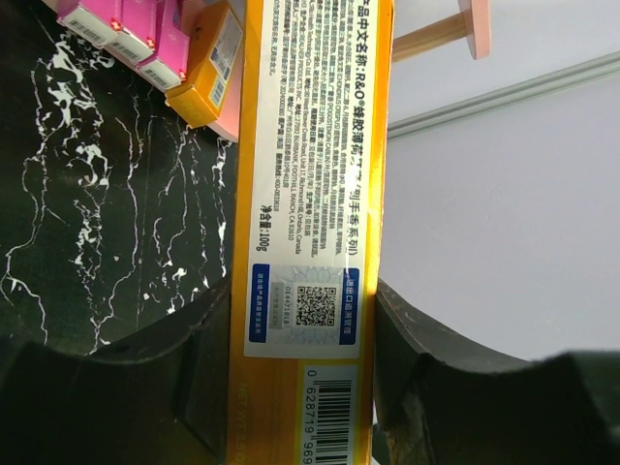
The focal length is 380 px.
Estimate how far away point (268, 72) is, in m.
0.115
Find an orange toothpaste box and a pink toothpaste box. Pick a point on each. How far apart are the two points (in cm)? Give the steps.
Orange toothpaste box: pixel (317, 55), depth ~ 11.5 cm
Pink toothpaste box: pixel (134, 43), depth ~ 34.9 cm
Offset in the image plane ~ 20.9 cm
Depth offset = 34.9 - 11.5 = 23.4 cm
Distance = sqrt(offset in the image plane**2 + depth offset**2) = sqrt(20.9**2 + 23.4**2) = 31.4 cm
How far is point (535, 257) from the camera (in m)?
0.721
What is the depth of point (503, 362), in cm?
6.3
